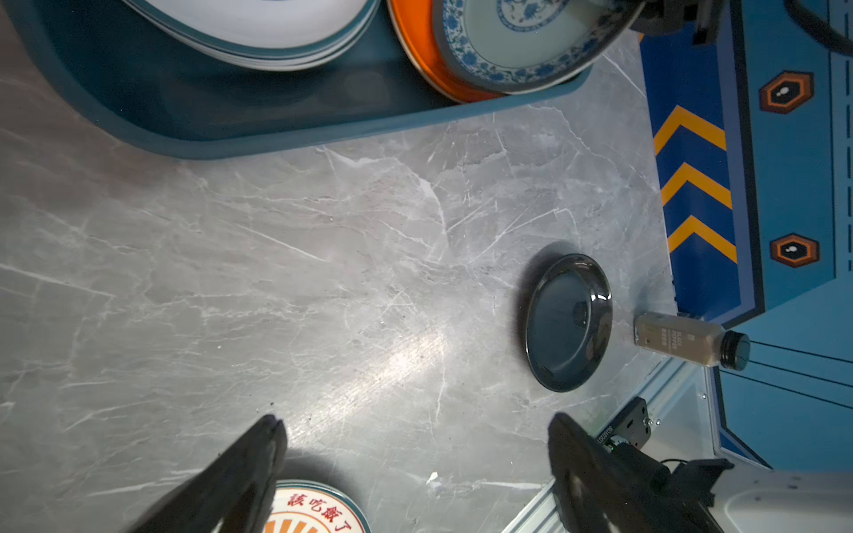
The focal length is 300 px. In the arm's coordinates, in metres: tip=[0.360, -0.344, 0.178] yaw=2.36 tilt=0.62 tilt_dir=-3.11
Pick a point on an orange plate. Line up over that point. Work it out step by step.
Orange plate: pixel (416, 49)
Where the gripper would land: (322, 324)
Offset right in the image ~ 0.065 m
Offset up in the image ~ 0.198 m
Image right, in the arm's axes = (cos(yaw), sin(yaw)) = (cos(2.36), sin(2.36)) = (-0.710, 0.704)
Image up, in the arm's axes = (-sin(yaw), cos(yaw)) = (-0.704, -0.710)
Move = offset right * image right + offset up * image up = 0.065 * (-0.710, 0.704) + 0.198 * (-0.704, -0.710) = (-0.186, -0.095) m
Target = tip + move = (0.360, -0.344) + (-0.186, -0.095) = (0.174, -0.439) m
Length of the move = sqrt((-0.186)**2 + (-0.095)**2) = 0.209 m
Lined up before moving (within 0.02 m)? 0.209 >= 0.02, so no
